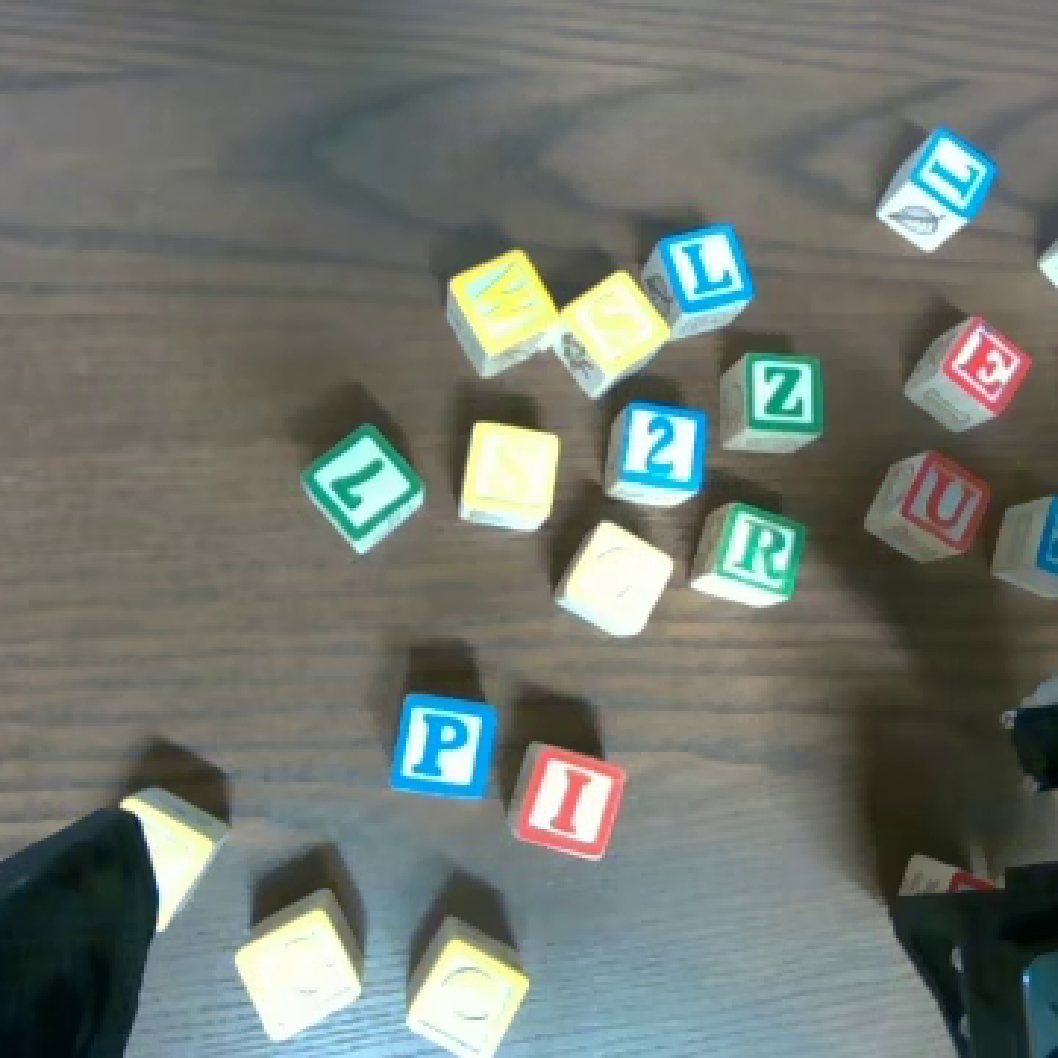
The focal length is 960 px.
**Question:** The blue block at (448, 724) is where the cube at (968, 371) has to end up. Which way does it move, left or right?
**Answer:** left

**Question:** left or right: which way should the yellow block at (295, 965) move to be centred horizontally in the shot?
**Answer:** right

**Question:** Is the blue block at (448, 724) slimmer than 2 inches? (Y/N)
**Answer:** Y

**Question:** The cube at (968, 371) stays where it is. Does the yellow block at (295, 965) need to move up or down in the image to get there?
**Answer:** up

